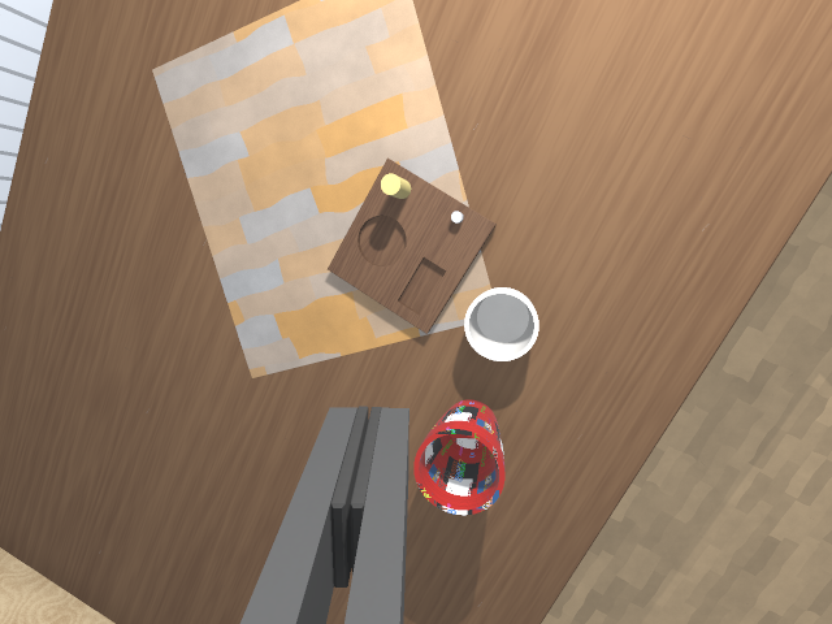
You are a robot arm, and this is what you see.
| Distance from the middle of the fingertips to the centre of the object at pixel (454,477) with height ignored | 14 centimetres |
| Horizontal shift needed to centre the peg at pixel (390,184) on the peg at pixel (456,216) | 6 centimetres |
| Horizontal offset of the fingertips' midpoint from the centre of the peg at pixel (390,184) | 12 centimetres |
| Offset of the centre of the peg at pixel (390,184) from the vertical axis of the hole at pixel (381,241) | 5 centimetres |
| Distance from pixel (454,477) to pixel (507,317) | 15 centimetres |
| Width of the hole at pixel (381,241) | 5 centimetres |
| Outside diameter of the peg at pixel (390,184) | 2 centimetres |
